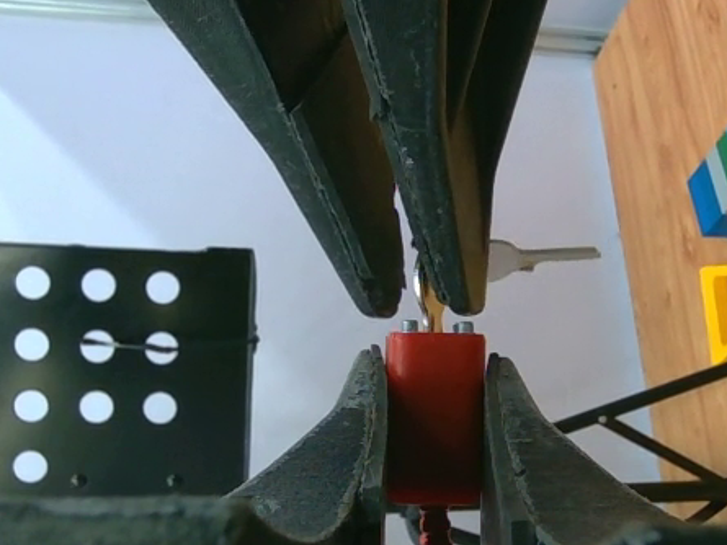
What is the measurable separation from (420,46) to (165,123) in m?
0.876

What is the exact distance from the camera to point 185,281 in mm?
510

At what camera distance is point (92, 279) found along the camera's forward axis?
0.510m

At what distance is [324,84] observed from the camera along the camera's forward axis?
4.90 inches

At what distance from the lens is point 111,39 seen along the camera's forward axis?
0.971m

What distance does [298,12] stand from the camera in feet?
0.395

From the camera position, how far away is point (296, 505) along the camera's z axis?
7.6cm

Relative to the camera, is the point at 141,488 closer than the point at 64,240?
Yes

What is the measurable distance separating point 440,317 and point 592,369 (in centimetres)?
74.4

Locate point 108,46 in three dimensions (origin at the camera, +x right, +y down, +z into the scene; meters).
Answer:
(-0.328, -0.295, 0.968)

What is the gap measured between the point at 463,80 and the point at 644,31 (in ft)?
2.667

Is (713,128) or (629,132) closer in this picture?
(713,128)

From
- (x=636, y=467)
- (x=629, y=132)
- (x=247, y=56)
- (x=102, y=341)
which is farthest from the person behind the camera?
(x=629, y=132)

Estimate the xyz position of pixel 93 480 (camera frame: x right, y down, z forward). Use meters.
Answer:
(-0.187, 0.146, 0.517)

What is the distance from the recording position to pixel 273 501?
0.253 feet

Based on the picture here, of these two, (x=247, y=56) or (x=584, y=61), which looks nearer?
(x=247, y=56)

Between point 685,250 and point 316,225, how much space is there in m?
0.679

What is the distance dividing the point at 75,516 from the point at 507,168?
92.9 cm

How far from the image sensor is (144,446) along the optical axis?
517mm

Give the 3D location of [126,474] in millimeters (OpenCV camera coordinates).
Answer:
(-165, 142, 517)

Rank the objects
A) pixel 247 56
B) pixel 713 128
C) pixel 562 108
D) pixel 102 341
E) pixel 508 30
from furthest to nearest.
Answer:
pixel 562 108 → pixel 713 128 → pixel 102 341 → pixel 508 30 → pixel 247 56

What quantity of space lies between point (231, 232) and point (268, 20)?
773 mm

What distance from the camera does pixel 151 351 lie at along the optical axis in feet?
1.683
